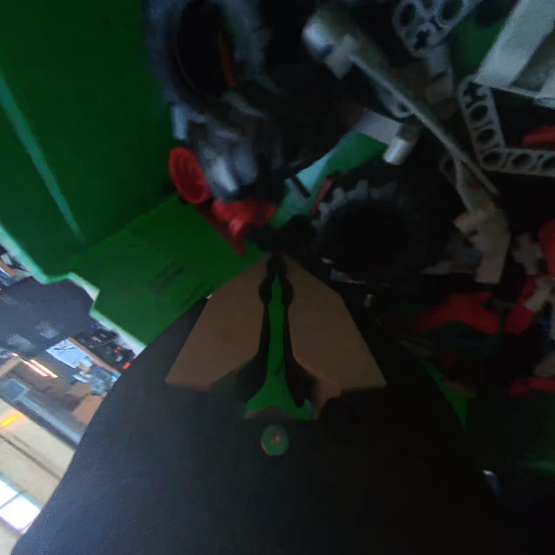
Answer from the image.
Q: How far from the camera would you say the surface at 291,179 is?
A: 4.9 in
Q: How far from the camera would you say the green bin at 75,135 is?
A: 3.8 in
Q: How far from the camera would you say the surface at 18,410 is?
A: 158.5 in
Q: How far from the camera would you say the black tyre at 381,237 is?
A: 3.9 in
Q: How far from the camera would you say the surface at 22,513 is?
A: 136.0 in
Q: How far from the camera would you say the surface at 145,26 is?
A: 3.3 in
